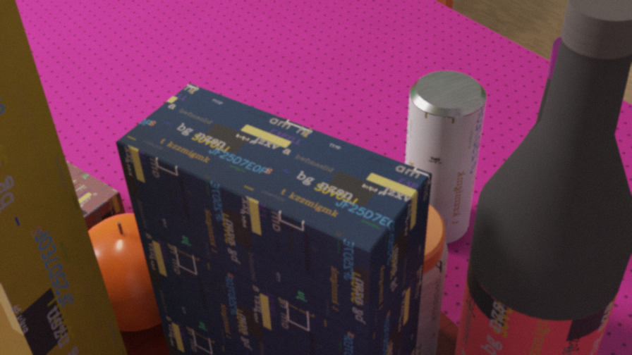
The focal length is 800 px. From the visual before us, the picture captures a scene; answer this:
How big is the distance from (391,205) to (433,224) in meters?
0.12

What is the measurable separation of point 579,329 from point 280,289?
14.8 cm

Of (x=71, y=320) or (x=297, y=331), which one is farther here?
(x=71, y=320)

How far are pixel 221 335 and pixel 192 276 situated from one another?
0.04 m

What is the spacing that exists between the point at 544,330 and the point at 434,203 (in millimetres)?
211

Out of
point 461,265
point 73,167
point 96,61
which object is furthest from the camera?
point 96,61

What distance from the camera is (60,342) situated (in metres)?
0.44

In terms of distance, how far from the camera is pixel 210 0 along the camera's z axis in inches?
36.33

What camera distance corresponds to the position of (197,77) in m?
0.81

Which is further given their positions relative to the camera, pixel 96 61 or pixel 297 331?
pixel 96 61

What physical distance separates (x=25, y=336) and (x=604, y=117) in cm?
30.4

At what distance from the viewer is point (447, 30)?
85.9 centimetres

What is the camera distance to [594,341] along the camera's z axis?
0.41 m

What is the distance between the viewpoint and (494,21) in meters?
2.03

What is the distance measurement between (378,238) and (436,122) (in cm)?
21.9

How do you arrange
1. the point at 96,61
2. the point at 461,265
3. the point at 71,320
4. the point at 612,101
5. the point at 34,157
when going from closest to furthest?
the point at 612,101
the point at 34,157
the point at 71,320
the point at 461,265
the point at 96,61

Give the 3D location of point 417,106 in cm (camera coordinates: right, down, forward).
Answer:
(7.0, -4.9, 54.5)

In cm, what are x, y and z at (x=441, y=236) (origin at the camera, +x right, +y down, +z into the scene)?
(7.3, 3.4, 46.4)

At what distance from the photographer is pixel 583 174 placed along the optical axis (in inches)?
13.51

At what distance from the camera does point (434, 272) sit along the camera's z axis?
0.47 m

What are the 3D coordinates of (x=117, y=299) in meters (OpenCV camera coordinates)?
(-0.130, 0.080, 0.523)

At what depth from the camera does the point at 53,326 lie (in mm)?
431

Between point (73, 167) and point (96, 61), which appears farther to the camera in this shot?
point (96, 61)
